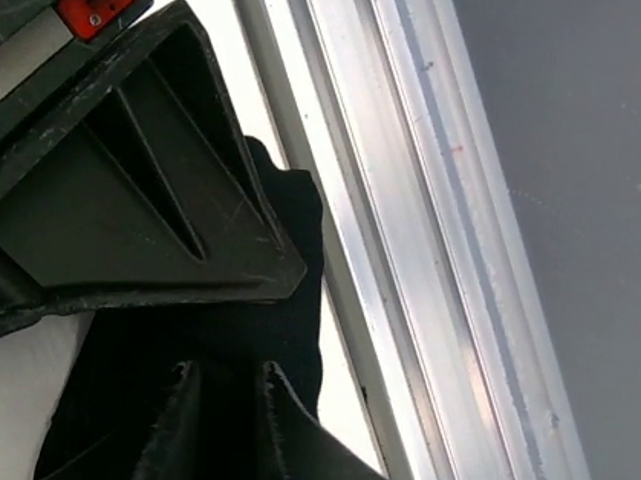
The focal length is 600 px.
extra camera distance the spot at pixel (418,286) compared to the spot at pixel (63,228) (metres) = 0.121
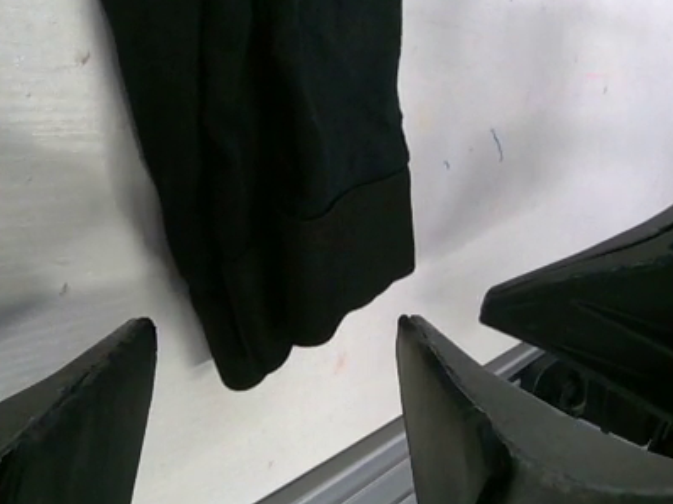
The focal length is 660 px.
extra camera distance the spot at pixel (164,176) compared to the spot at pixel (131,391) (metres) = 0.033
